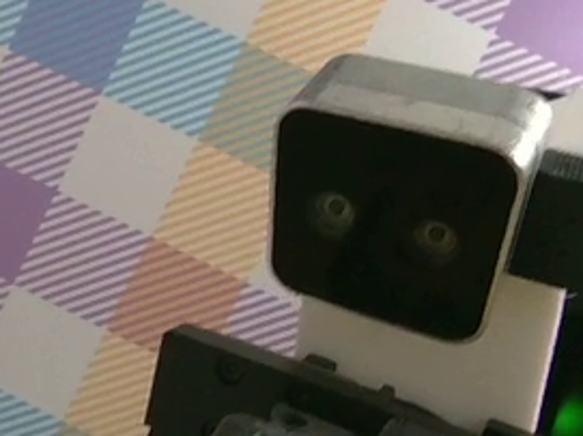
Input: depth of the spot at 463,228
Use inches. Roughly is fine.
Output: roughly 6in
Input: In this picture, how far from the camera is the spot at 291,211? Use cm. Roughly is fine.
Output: roughly 16cm
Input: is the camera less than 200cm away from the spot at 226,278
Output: yes
